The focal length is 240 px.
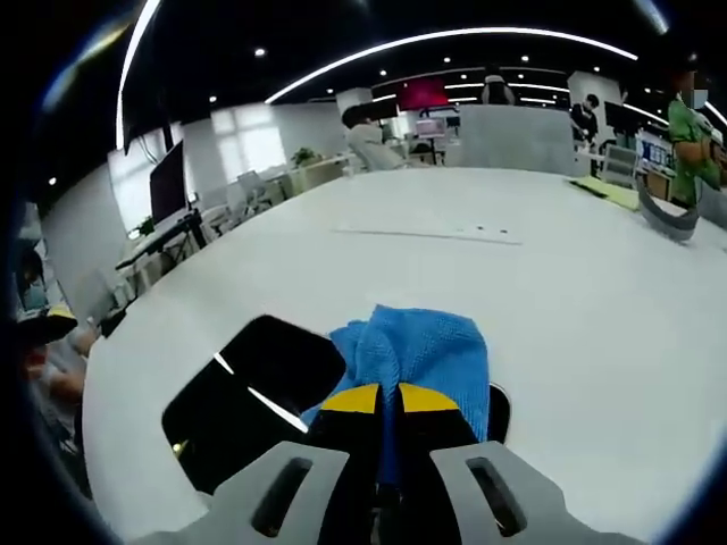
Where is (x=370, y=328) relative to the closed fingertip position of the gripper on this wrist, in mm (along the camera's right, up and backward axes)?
(-16, 26, -7)

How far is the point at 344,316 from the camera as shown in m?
0.203

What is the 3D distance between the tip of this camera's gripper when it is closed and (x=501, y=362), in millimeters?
68

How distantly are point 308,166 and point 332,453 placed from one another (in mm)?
3888

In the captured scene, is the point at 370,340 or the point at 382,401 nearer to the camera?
the point at 382,401

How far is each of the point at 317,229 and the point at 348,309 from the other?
25.6cm

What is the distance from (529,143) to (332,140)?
566.4 centimetres

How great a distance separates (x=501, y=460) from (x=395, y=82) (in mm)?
6647

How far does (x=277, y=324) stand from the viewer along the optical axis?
0.667 ft

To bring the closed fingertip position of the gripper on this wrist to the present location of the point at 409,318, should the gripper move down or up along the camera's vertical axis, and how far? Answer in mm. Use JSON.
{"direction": "up", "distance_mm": 32}

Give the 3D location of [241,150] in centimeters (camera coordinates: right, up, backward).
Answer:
(-265.9, 248.7, -357.7)

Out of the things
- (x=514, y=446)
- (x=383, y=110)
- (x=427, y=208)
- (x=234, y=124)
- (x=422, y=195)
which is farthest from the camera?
(x=234, y=124)

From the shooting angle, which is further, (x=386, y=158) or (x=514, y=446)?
(x=386, y=158)

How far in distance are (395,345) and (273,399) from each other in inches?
3.65

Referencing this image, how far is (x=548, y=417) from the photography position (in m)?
0.090

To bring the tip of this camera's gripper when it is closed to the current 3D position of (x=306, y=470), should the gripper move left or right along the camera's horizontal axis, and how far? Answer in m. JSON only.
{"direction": "left", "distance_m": 0.033}

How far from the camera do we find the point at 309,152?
11.587 feet

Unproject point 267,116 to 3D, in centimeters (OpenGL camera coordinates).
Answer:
(-235.6, 344.7, -379.5)

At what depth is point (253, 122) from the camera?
11.838 feet

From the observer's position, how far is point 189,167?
2858 millimetres

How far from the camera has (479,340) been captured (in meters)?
0.123

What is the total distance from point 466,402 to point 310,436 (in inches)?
2.93

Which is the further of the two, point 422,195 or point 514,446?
point 422,195

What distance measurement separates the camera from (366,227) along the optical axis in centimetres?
37.6

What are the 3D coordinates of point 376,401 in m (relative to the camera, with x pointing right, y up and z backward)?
(-0.001, -0.052, -0.091)

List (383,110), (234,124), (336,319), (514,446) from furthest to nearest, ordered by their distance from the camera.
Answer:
(234,124), (383,110), (336,319), (514,446)

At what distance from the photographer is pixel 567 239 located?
0.235m
